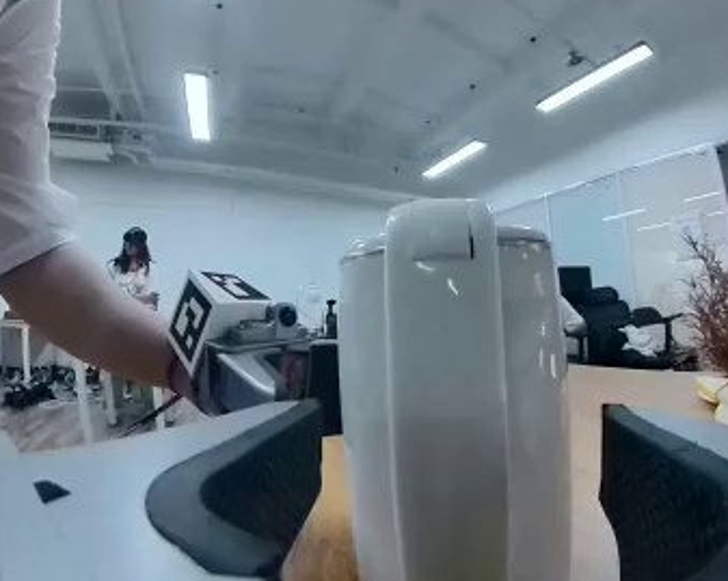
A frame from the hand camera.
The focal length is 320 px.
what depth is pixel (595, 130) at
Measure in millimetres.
3091 mm.
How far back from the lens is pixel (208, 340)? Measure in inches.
10.1 in.
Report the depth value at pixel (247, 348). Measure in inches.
9.8 in.
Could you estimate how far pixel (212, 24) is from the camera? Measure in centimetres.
270.6 cm.
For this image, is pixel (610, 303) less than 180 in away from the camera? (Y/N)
Y.
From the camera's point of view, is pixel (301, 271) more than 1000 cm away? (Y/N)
N.
